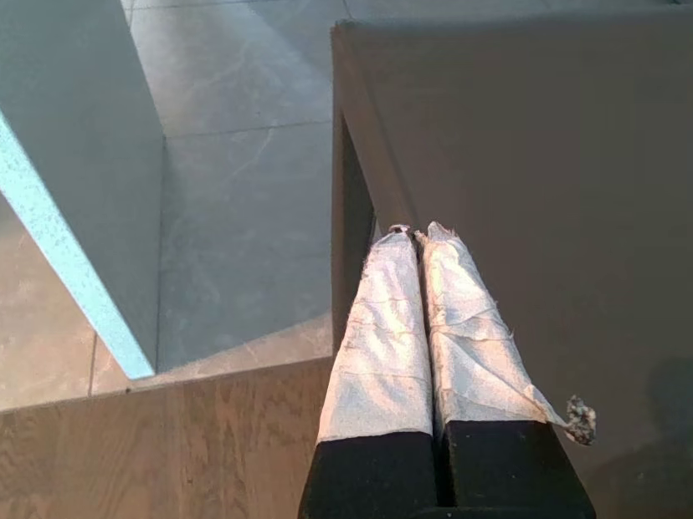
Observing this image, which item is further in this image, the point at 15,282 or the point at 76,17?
the point at 15,282

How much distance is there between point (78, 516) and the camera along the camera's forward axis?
0.746 metres

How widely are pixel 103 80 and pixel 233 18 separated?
2.824 ft

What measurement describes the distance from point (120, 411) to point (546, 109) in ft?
2.473

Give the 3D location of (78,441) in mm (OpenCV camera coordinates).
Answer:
(-399, 272, 812)

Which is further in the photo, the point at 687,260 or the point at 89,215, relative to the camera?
the point at 89,215

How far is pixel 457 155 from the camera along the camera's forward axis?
0.360 metres

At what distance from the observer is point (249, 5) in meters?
1.634

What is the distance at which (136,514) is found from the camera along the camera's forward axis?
74.9 cm

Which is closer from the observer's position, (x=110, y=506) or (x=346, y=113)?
(x=346, y=113)

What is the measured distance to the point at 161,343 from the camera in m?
0.918

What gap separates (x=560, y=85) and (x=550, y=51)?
3.9 centimetres

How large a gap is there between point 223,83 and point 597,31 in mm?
1111

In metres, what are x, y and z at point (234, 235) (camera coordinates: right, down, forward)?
(-0.216, -0.047, 1.074)

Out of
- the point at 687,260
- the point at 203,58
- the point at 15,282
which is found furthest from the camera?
the point at 203,58

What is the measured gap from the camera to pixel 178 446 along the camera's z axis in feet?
2.655

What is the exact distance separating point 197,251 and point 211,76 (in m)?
0.580

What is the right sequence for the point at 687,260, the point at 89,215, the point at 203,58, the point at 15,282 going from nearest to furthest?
the point at 687,260 → the point at 89,215 → the point at 15,282 → the point at 203,58

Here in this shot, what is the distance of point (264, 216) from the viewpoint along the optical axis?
110.4 centimetres

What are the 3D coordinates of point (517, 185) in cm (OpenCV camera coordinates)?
(11.1, -4.7, 34.7)

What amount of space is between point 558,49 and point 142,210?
77.0 centimetres

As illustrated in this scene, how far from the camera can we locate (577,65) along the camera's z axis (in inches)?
16.24

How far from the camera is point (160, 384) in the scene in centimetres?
87.2
